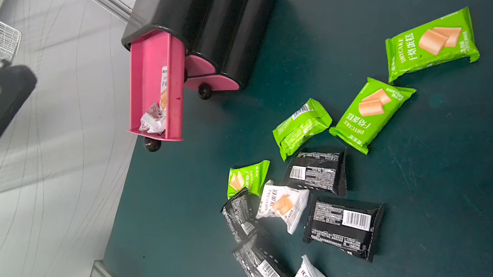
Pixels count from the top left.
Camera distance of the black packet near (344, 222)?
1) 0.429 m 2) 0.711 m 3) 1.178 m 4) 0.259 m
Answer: 4
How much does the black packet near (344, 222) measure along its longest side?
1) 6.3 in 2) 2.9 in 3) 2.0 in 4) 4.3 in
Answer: 2
